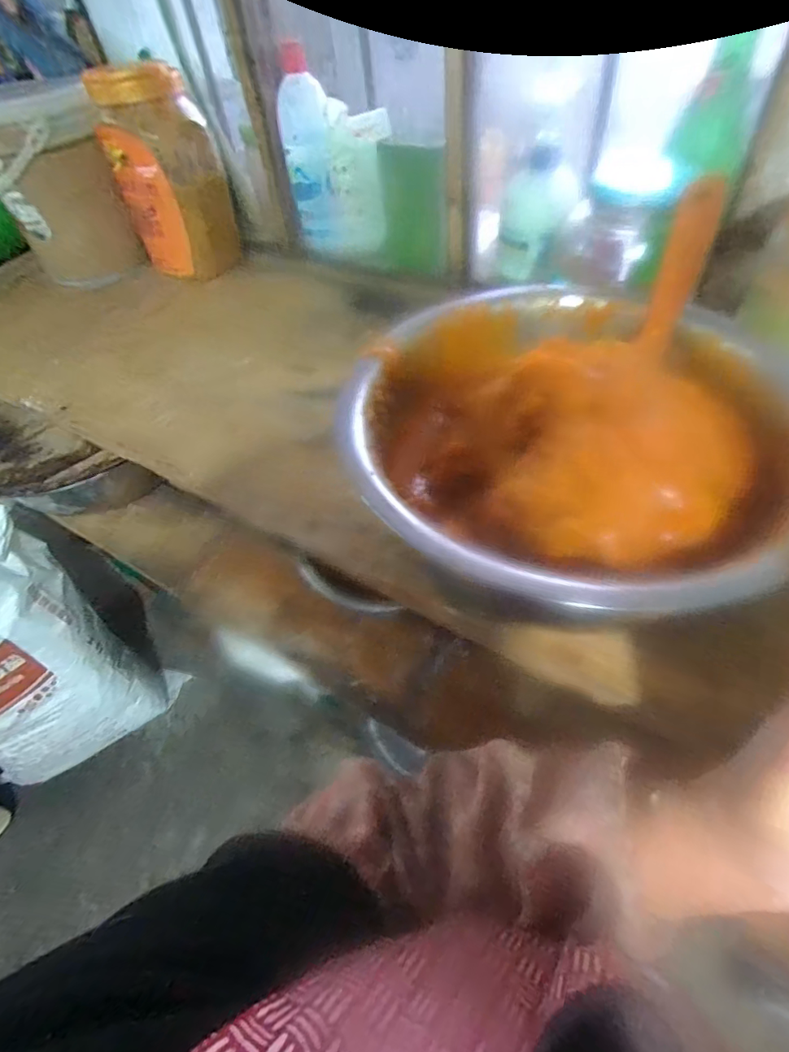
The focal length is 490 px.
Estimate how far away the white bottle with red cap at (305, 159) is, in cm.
61.1
